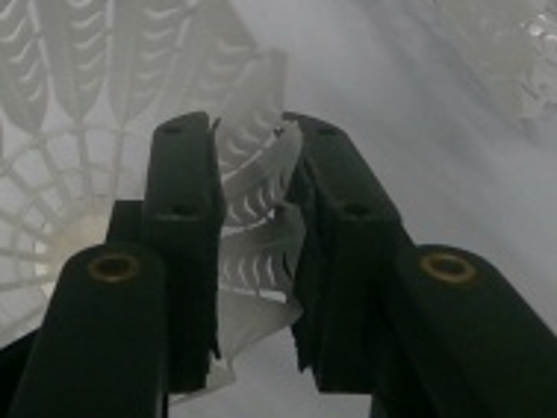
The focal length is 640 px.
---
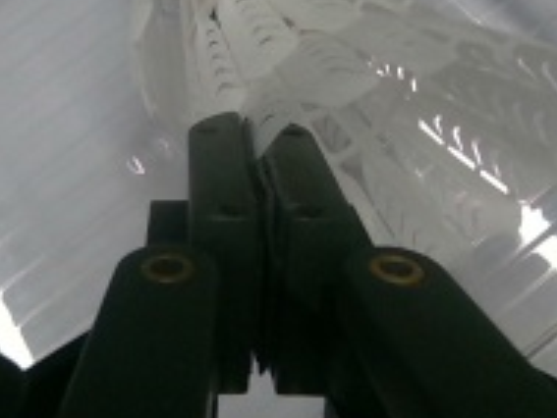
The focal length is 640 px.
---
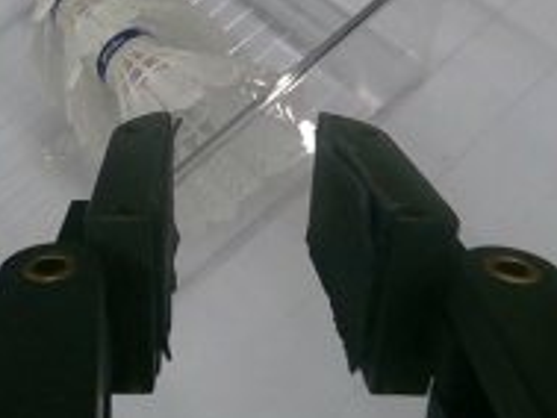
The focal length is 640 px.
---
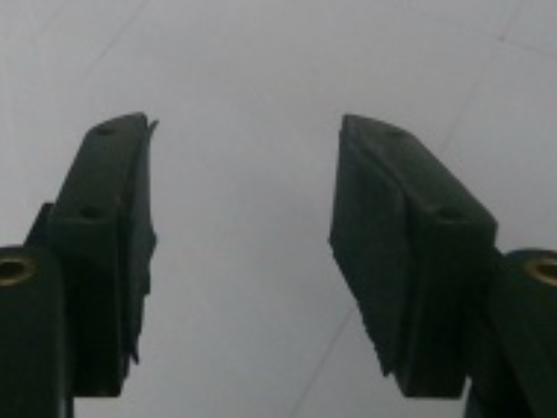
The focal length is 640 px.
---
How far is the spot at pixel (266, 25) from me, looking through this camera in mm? 222mm.
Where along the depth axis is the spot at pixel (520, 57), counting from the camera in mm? 206mm.
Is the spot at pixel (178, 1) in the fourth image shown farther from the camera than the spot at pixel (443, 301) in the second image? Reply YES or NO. YES.
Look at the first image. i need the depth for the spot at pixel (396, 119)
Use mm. 157mm.
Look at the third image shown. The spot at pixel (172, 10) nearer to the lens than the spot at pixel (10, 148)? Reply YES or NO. YES.
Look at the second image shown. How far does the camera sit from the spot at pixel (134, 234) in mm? 164mm.
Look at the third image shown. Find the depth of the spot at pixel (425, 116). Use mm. 244mm.
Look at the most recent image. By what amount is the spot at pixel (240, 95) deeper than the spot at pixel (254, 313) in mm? 32mm.
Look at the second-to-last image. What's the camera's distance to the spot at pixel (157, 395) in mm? 208mm.
